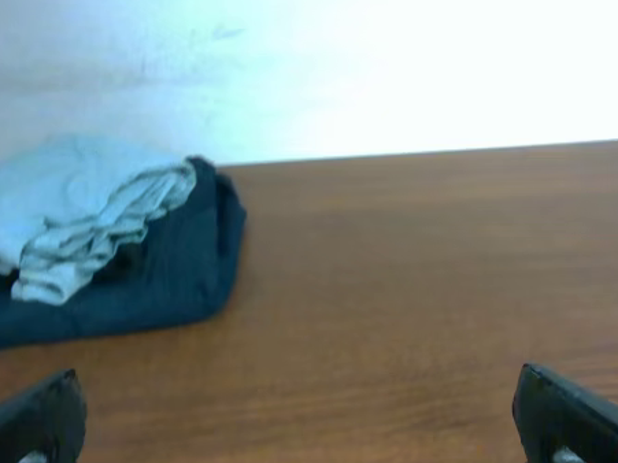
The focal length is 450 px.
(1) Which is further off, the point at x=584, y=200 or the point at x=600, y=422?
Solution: the point at x=584, y=200
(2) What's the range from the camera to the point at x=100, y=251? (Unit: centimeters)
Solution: approx. 33.6 centimeters
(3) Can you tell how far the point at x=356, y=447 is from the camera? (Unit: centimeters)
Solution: approx. 25.6 centimeters
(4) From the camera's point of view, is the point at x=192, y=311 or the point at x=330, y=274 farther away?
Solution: the point at x=330, y=274
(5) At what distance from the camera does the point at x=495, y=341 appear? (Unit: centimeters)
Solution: approx. 32.1 centimeters
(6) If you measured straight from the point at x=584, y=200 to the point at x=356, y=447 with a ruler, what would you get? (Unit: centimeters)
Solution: approx. 39.5 centimeters
